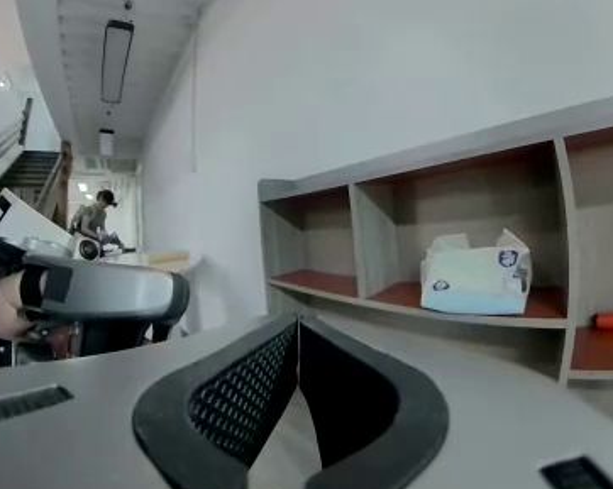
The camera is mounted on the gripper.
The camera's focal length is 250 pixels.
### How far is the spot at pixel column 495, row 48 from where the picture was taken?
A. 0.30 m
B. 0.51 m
A.

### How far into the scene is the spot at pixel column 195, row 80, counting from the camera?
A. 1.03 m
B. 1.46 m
B.

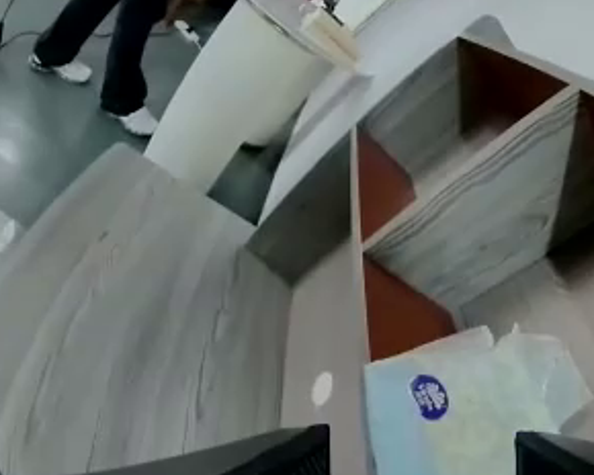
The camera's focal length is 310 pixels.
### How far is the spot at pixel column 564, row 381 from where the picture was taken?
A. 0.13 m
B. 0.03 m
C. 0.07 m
A.

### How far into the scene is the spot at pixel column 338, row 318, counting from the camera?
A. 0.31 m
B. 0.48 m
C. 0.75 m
B.

